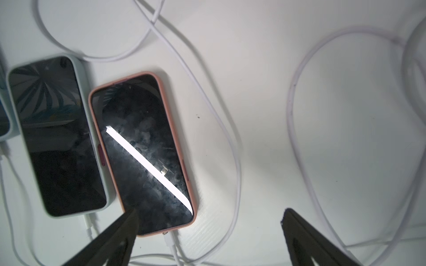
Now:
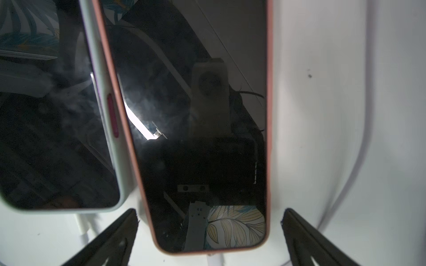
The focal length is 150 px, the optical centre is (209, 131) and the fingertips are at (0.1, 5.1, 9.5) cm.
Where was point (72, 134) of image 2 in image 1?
[81, 168]
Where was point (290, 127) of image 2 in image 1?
[197, 146]
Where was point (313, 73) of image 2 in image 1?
[199, 115]
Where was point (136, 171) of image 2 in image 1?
[114, 184]
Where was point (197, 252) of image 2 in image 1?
[156, 232]
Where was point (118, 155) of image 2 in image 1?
[104, 175]
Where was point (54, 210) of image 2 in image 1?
[72, 214]
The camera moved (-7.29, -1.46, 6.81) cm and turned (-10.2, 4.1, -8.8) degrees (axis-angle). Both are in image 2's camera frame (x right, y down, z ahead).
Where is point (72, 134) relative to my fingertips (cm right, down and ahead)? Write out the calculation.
In image 1: (81, 168)
Lens distortion: small, but non-square pixels can throw off triangulation
Depth ≈ 7.6 cm
Right of the camera = (x - centre x) * depth / focal length = (72 - 209) * 7.6 / 150 = -6.9 cm
Down from the camera = (y - centre y) * depth / focal length = (134 - 131) * 7.6 / 150 = 0.2 cm
Offset = (right, down, depth) - fingertips = (-6.9, 0.2, 7.6) - (0.1, 5.1, 9.5) = (-7.0, -4.9, -1.9) cm
Would the fingertips close on that exact spot? no
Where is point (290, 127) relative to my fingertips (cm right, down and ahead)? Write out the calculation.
In image 1: (197, 146)
Lens distortion: small
Corrected for the turn = (197, 146) rotated by (10.2, -4.1, 8.8) degrees = (186, 116)
Shift in x = 186 - 290 = -104 px
Pixels from centre = 186 - 209 = -23 px
Depth = (focal length * move right - pixels from centre * move ahead) / shift = (150 * (-7.29) - (-23) * 6.81) / (-104) = (-1093.5 - (-156.63)) / (-104) = -936.87 / (-104) = 9.0 cm
Right of the camera = (x - centre x) * depth / focal length = (290 - 209) * 9.0 / 150 = 4.9 cm
Down from the camera = (y - centre y) * depth / focal length = (127 - 131) * 9.0 / 150 = -0.2 cm
Offset = (right, down, depth) - fingertips = (4.9, -0.2, 9.0) - (0.1, 5.1, 9.5) = (4.8, -5.3, -0.5) cm
Would the fingertips close on that exact spot? no
